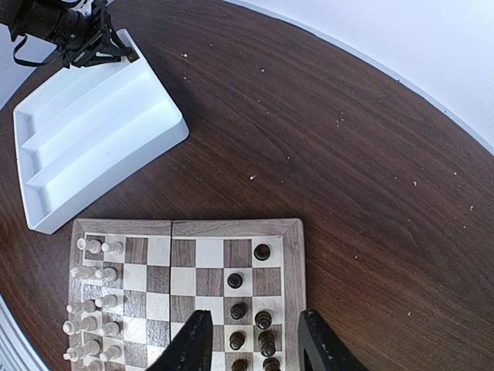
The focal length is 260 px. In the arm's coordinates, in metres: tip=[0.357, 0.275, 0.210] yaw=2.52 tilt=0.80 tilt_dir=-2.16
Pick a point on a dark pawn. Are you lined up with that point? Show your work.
Dark pawn: pixel (263, 317)
Spot straight below the gripper: (260, 299)
Gap right in the picture ≈ 0.003 m
Gap up in the picture ≈ -0.018 m
Picture right, in the arm's axes = (cos(yaw), sin(yaw)) = (cos(2.52), sin(2.52)) = (-0.813, 0.582)
Picture up, in the arm's axes = (-sin(yaw), cos(yaw)) = (-0.582, -0.813)
Move = gap right · picture right + gap up · picture up = 0.003 · (-0.813, 0.582) + (-0.018) · (-0.582, -0.813) = (0.008, 0.016) m
New position = tip + move = (0.357, 0.275) + (0.008, 0.016) = (0.365, 0.291) m
Length of the move = √(0.008² + 0.016²) = 0.018 m
Lined up (within 0.02 m)? 0.018 < 0.02, so yes
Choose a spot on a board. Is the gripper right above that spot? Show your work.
Board: pixel (174, 267)
Spot straight below the gripper: (260, 299)
Gap right in the picture ≈ -0.092 m
Gap up in the picture ≈ 0.034 m
Picture right, in the arm's axes = (cos(yaw), sin(yaw)) = (cos(2.52), sin(2.52)) = (-0.813, 0.582)
Picture up, in the arm's axes = (-sin(yaw), cos(yaw)) = (-0.582, -0.813)
Move = gap right · picture right + gap up · picture up = -0.092 · (-0.813, 0.582) + 0.034 · (-0.582, -0.813) = (0.055, -0.081) m
New position = tip + move = (0.357, 0.275) + (0.055, -0.081) = (0.412, 0.194) m
Length of the move = √(0.055² + (-0.081)²) = 0.098 m
Lined up (within 0.02 m)? 0.098 ≥ 0.02, so no
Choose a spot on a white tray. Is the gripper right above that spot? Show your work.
White tray: pixel (96, 123)
Spot straight below the gripper: (260, 299)
Gap right in the picture ≈ -0.252 m
Gap up in the picture ≈ 0.244 m
Picture right, in the arm's axes = (cos(yaw), sin(yaw)) = (cos(2.52), sin(2.52)) = (-0.813, 0.582)
Picture up, in the arm's axes = (-sin(yaw), cos(yaw)) = (-0.582, -0.813)
Move = gap right · picture right + gap up · picture up = -0.252 · (-0.813, 0.582) + 0.244 · (-0.582, -0.813) = (0.063, -0.345) m
New position = tip + move = (0.357, 0.275) + (0.063, -0.345) = (0.420, -0.070) m
Length of the move = √(0.063² + (-0.345)²) = 0.351 m
Lined up (within 0.02 m)? 0.351 ≥ 0.02, so no
